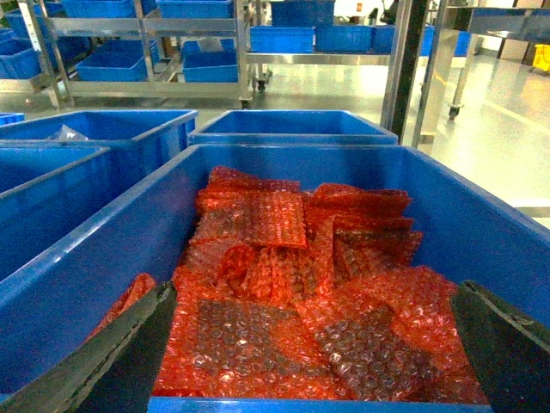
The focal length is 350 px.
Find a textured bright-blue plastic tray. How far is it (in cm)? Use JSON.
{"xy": [112, 247], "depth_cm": 27.3}
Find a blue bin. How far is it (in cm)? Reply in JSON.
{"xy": [237, 126], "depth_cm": 96.5}
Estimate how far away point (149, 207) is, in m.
0.346
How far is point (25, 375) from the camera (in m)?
0.185
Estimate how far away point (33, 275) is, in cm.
19.4
